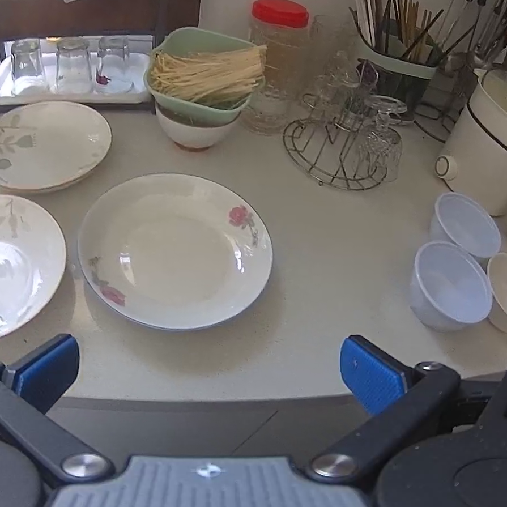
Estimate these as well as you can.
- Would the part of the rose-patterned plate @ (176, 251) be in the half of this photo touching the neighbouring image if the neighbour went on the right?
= no
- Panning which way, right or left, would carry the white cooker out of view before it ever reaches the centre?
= left
